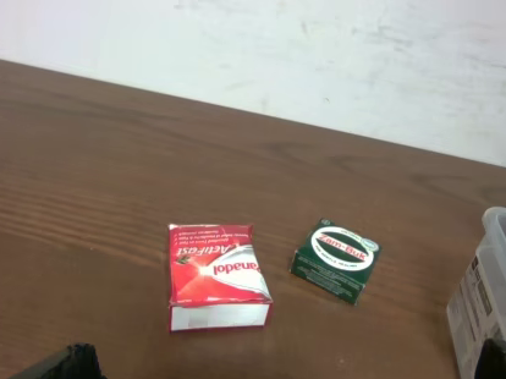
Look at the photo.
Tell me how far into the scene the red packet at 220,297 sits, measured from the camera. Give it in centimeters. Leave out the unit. 26.7
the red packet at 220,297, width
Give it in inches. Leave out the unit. 2.5
